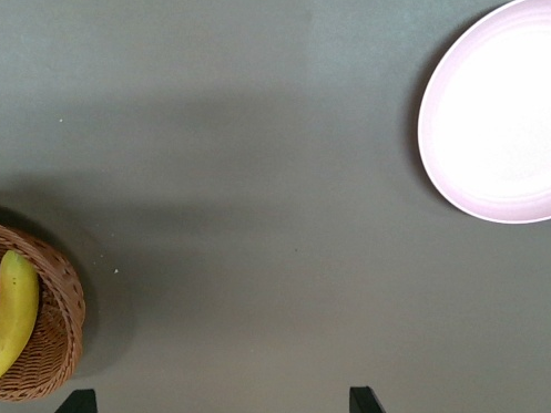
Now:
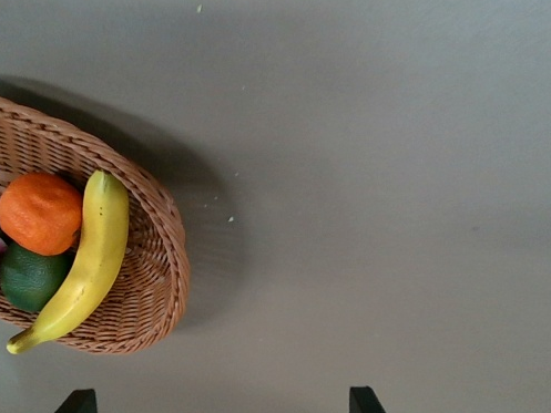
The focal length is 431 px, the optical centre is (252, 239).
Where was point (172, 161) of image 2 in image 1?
[64, 231]
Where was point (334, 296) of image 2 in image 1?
[210, 322]
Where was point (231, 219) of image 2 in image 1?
[116, 271]
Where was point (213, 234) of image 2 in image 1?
[106, 285]
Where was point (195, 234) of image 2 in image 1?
[93, 287]
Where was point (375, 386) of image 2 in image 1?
[265, 397]
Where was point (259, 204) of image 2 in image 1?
[136, 255]
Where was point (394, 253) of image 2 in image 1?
[245, 279]
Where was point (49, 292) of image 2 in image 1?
out of view
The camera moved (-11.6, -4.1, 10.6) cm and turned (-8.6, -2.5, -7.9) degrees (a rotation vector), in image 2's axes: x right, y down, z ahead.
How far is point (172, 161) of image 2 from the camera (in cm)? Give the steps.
Match in image 1: (64, 231)
Lens distortion: small
Corrected for the turn = (64, 231) rotated by (8.6, 2.5, 7.9) degrees = (90, 142)
Disparity in x = 90 − 172 = -82 px
Pixels from centre = 90 − 252 = -162 px
Depth = (focal length × move right − pixels from centre × move ahead) ÷ disparity = (431 × (-11.6) − (-162) × 10.6) ÷ (-82) = (-4999.6 − (-1717.2)) ÷ (-82) = -3282.4 ÷ (-82) = 40.0 cm
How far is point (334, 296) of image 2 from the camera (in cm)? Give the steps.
Match in image 1: (210, 322)
Lens distortion: small
Corrected for the turn = (210, 322) rotated by (8.6, 2.5, 7.9) degrees = (223, 251)
Disparity in x = 223 − 334 = -111 px
Pixels from centre = 223 − 252 = -29 px
Depth = (focal length × move right − pixels from centre × move ahead) ÷ disparity = (431 × (-11.6) − (-29) × 10.6) ÷ (-111) = (-4999.6 − (-307.4)) ÷ (-111) = -4692.2 ÷ (-111) = 42.3 cm
